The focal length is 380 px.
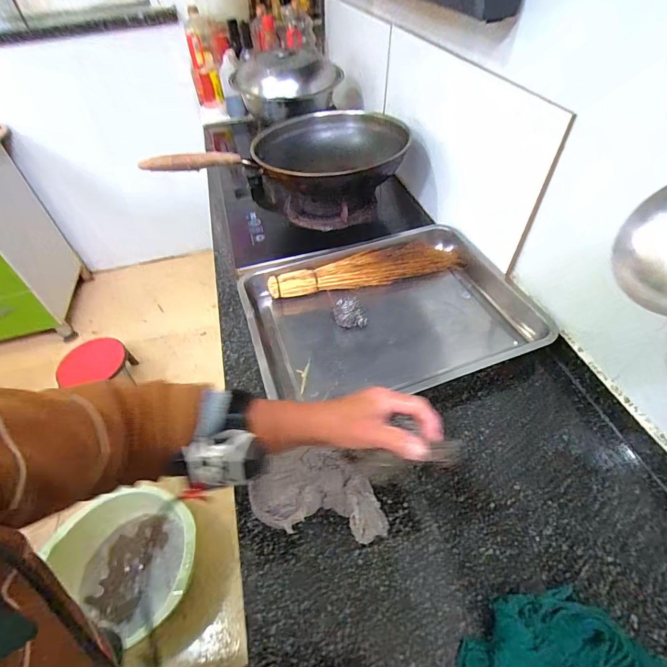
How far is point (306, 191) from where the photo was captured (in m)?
0.811

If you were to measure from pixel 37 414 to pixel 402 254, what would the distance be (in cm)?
60.5

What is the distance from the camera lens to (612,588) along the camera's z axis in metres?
0.395

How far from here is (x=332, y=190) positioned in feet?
2.607

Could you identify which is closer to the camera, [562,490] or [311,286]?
[562,490]

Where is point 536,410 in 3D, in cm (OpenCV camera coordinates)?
(28.5, 10.8, 53.3)

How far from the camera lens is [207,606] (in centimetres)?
106.9

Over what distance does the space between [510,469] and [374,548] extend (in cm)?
19.8

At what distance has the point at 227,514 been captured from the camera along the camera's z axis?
122.0 cm

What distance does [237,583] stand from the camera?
1.103 metres

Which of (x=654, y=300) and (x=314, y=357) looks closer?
(x=654, y=300)

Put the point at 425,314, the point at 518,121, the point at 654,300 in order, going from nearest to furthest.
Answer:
the point at 654,300 < the point at 425,314 < the point at 518,121

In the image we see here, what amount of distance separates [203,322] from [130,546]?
96.9 cm

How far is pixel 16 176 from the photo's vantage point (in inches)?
73.97

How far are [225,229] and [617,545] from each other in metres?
0.970

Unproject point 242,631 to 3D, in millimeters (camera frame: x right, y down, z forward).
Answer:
(-247, 805, 1028)

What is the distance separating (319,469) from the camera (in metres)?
0.468

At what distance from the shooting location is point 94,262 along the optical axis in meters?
2.289

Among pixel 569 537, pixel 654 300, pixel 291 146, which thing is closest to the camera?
pixel 654 300

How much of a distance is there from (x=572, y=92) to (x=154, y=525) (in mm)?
1450

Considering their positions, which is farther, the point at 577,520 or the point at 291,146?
the point at 291,146

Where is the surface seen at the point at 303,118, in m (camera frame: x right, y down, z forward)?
(-0.074, -0.525, 0.922)

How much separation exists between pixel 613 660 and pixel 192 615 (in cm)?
108.2
